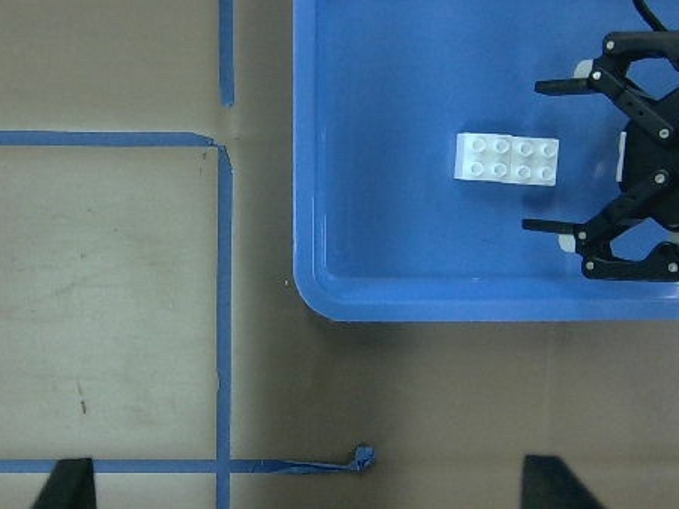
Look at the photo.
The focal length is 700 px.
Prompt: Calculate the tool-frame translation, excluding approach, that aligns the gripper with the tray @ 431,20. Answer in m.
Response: 0.107 m to the right; 0.155 m up

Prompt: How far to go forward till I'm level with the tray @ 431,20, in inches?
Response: 13.7 in

